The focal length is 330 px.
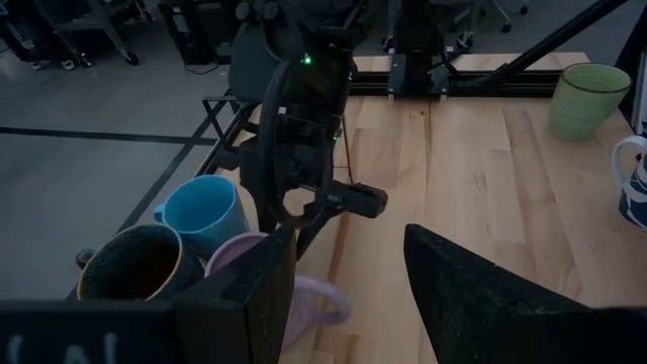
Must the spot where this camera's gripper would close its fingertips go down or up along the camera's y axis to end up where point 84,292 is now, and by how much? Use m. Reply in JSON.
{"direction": "down", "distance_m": 0.079}

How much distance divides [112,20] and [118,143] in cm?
194.0

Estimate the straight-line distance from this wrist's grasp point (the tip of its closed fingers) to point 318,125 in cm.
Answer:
20.1

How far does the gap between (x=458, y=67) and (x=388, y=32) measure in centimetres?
248.4

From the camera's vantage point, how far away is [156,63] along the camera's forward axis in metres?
3.285

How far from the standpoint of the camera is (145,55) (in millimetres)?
3466

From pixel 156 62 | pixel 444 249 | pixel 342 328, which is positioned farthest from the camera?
pixel 156 62

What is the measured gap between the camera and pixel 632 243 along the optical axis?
42.4cm

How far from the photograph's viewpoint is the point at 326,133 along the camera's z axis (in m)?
0.309

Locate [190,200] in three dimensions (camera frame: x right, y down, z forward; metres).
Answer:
(-0.169, 0.019, 0.409)

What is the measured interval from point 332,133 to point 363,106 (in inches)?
16.68

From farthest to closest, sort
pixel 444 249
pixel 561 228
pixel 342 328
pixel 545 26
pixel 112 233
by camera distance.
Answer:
pixel 545 26, pixel 112 233, pixel 561 228, pixel 342 328, pixel 444 249

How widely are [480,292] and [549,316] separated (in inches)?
0.64

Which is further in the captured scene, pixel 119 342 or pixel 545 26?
pixel 545 26

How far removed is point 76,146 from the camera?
7.948ft

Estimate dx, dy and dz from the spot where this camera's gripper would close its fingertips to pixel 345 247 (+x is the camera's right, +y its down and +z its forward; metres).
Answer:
(0.018, 0.071, 0.369)

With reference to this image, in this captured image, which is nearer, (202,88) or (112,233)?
(112,233)

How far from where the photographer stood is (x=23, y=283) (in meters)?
1.621

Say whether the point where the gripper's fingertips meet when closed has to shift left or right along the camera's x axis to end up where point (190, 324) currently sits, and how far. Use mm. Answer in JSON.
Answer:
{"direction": "left", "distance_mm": 27}

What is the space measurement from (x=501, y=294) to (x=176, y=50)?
13.220 ft

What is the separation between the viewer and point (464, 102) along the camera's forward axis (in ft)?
2.222

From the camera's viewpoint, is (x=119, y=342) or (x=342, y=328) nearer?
(x=119, y=342)

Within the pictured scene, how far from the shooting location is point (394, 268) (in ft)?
1.459

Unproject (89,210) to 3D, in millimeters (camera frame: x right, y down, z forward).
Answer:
(-1402, 152, 1923)

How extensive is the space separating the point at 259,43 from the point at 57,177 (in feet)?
8.632

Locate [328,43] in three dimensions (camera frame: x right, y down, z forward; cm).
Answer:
(0.2, -12.0, 27.7)

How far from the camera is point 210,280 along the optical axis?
68mm
